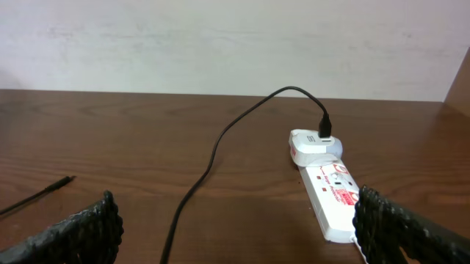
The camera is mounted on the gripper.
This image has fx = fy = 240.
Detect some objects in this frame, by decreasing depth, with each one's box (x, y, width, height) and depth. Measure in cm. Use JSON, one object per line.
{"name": "black cable", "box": [160, 87, 171, 177], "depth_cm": 33.9}
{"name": "black cable", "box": [0, 176, 75, 40], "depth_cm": 33.5}
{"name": "white power strip", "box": [289, 130, 70, 113], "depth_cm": 28.9}

